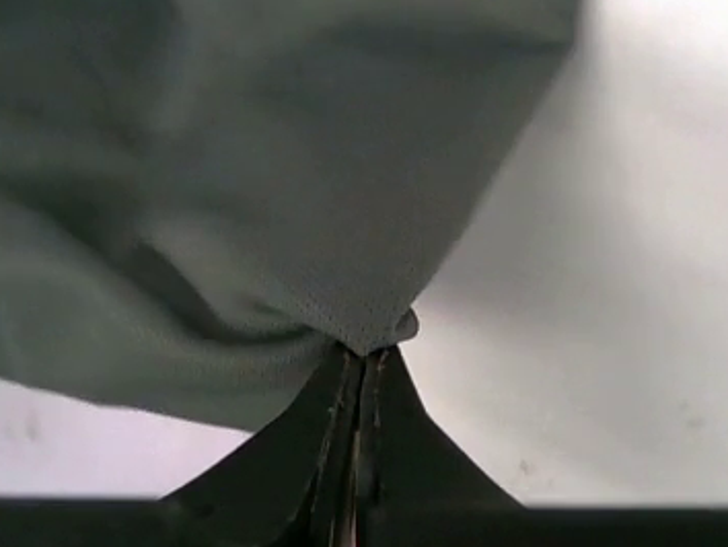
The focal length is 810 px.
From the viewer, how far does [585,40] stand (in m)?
0.266

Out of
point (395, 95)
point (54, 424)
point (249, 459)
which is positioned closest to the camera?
point (249, 459)

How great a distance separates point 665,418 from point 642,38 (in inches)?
5.71

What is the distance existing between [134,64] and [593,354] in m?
0.196

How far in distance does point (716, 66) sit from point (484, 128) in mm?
86

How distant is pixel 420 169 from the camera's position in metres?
0.226

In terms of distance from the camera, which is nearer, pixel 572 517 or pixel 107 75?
pixel 572 517

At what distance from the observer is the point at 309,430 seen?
98 millimetres

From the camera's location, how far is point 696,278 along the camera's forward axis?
28.2 centimetres

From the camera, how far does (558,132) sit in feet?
0.923

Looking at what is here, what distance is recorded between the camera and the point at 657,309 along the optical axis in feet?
0.960

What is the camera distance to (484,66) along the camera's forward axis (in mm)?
232

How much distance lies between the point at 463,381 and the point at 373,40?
0.157 metres

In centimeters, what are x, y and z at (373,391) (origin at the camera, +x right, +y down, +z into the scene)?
(0.1, 1.7, 11.4)

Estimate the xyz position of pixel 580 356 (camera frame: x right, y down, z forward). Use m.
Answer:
(0.085, 0.033, 0.312)

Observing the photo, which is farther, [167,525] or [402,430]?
[402,430]

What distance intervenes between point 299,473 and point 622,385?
0.251 meters

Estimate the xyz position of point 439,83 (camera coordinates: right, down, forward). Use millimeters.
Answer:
(22, -55, 231)

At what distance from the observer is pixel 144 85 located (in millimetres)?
254

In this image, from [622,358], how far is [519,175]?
8.2 cm

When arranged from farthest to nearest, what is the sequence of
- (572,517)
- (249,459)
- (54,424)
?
(54,424), (249,459), (572,517)

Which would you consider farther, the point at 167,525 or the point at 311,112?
the point at 311,112

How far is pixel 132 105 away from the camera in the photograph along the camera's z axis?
0.819 ft
